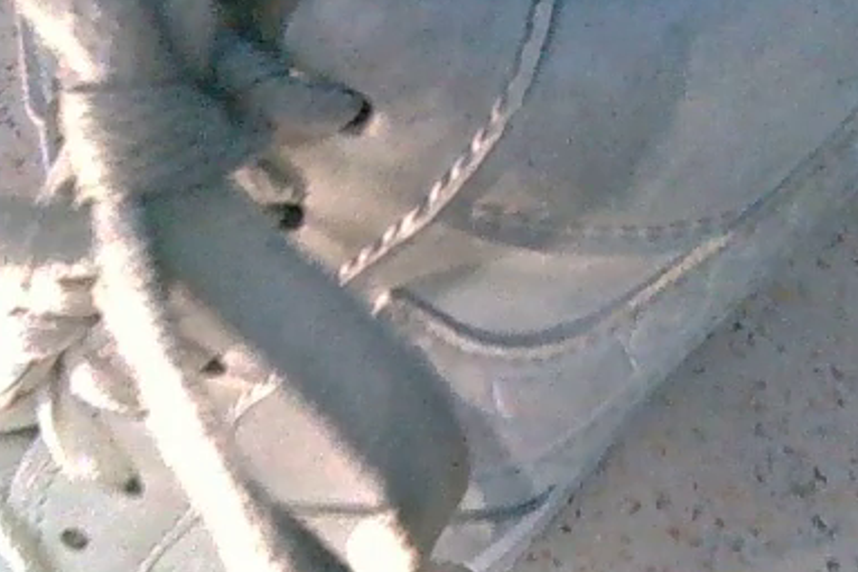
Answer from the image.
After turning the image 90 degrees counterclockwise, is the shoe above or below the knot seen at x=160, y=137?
above
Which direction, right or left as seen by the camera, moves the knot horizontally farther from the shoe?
left
